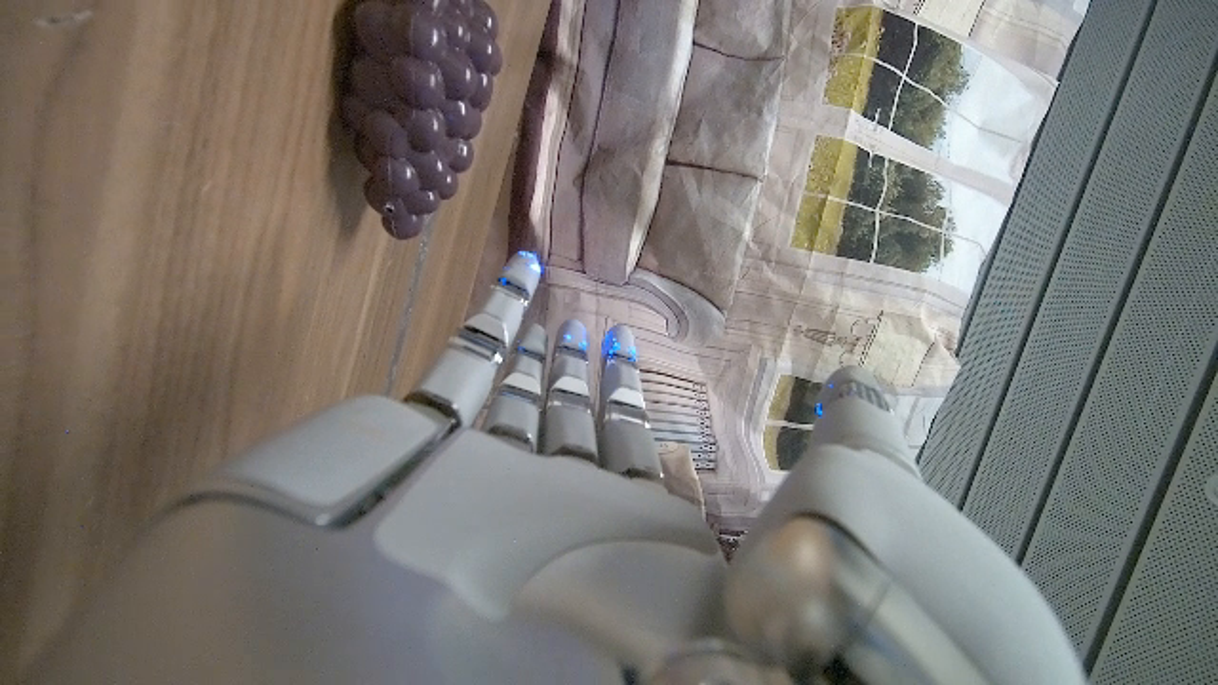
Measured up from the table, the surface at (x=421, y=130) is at 3.8 cm.
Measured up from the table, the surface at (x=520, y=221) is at 4.0 cm.
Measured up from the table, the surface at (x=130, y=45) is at 0.0 cm.
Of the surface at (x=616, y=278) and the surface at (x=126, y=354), the surface at (x=126, y=354) is lower.
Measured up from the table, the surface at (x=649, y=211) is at 21.5 cm.
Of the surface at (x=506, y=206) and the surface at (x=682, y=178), the surface at (x=506, y=206) is lower.
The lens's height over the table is 12.3 cm.
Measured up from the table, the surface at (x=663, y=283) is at 27.3 cm.
